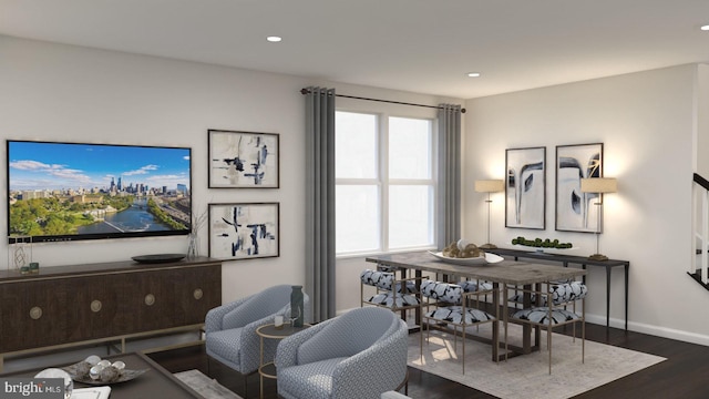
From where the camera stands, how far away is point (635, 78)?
6004mm

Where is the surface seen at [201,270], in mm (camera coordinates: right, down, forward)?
(-1403, 653, 5230)

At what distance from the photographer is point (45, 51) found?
479 centimetres

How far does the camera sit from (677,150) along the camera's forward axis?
18.7 feet

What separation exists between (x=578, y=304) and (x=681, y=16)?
363 centimetres

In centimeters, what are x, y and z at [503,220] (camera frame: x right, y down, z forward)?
(194, 27, 744)

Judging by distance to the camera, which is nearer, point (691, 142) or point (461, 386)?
point (461, 386)

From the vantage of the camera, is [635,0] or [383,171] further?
[383,171]

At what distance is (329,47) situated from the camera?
16.2 ft

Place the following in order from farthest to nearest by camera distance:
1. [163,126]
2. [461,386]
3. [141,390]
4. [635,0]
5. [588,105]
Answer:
[588,105], [163,126], [461,386], [635,0], [141,390]

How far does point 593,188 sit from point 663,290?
1229mm

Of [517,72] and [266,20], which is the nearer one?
[266,20]

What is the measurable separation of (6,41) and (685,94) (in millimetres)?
6142

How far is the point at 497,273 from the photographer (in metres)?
4.95

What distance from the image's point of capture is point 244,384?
174 inches

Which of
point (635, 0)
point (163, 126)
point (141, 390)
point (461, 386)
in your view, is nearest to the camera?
point (141, 390)

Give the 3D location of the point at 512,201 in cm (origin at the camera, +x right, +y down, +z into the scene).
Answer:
(202, 2, 731)

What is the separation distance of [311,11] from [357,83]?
275 cm

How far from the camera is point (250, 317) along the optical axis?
458cm

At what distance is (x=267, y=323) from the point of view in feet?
13.6

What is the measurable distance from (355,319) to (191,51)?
288 centimetres

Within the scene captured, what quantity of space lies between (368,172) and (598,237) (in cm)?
275

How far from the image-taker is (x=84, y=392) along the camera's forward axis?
2.74 m
